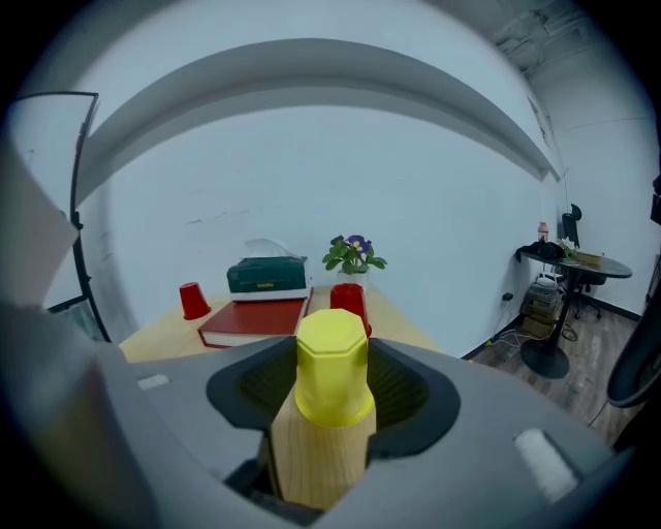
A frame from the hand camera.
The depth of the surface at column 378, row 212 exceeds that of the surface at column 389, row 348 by 394 mm.
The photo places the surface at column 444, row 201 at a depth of 515 mm.
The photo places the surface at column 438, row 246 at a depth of 541 mm.
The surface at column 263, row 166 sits 399 mm from the camera.
